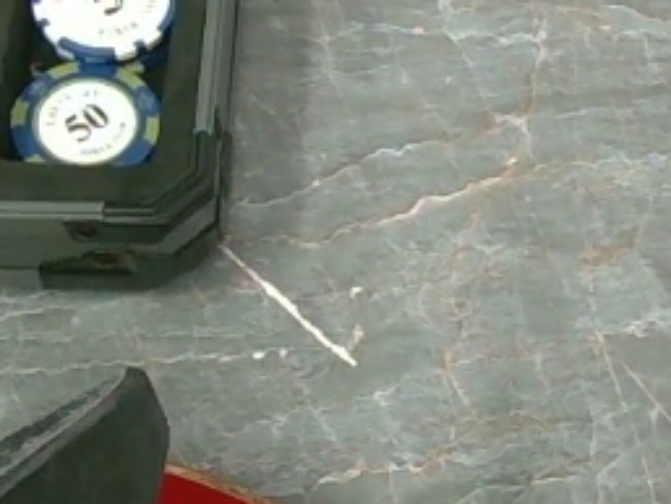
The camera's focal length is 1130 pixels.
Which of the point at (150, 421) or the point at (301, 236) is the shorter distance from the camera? The point at (150, 421).
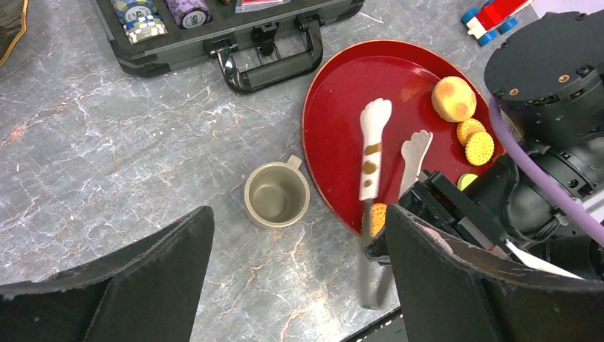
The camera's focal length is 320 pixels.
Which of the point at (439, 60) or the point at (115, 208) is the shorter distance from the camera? The point at (115, 208).
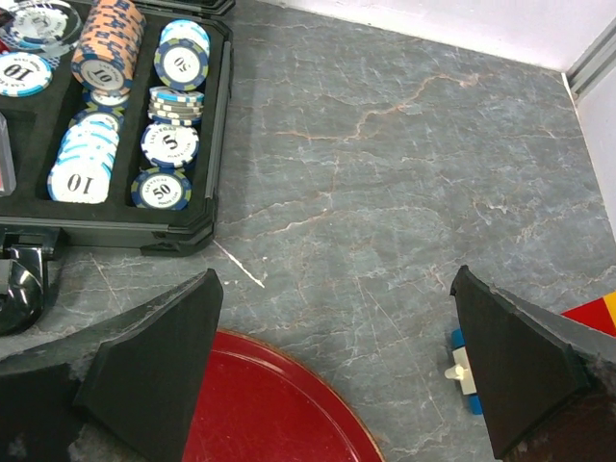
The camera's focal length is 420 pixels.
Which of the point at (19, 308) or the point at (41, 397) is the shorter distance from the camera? The point at (41, 397).
